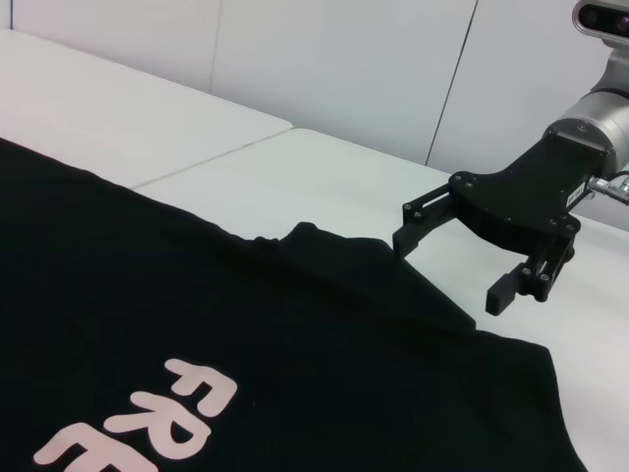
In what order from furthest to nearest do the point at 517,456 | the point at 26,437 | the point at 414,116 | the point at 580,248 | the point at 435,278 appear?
the point at 414,116, the point at 580,248, the point at 435,278, the point at 517,456, the point at 26,437

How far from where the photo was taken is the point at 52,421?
295mm

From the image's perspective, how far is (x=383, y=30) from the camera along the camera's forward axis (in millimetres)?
852

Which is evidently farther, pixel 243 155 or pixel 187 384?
pixel 243 155

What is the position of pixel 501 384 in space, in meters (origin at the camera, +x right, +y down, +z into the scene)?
(0.129, 0.096, 0.400)

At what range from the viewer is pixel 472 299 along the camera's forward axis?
52.0 cm

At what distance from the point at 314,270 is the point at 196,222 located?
4.69 inches

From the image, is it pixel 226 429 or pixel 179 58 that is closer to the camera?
pixel 226 429

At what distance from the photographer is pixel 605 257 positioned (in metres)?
0.682

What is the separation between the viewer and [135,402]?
31.5cm

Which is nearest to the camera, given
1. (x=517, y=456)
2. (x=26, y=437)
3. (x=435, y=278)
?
(x=26, y=437)

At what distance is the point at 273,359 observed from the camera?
1.232 feet

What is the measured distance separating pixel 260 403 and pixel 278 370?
0.108ft

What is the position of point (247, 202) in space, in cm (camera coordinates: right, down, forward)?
(-6.2, -3.9, 61.1)

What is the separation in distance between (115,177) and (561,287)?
0.447m

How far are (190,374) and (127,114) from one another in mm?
513

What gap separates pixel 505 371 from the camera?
415 mm

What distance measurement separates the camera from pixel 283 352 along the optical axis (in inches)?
15.10

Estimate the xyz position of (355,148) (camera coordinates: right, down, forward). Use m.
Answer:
(0.070, -0.134, 0.880)

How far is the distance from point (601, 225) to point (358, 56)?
1.337ft

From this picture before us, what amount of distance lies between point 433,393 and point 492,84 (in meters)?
0.572

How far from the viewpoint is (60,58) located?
3.084 feet

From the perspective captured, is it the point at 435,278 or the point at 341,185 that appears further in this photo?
the point at 341,185
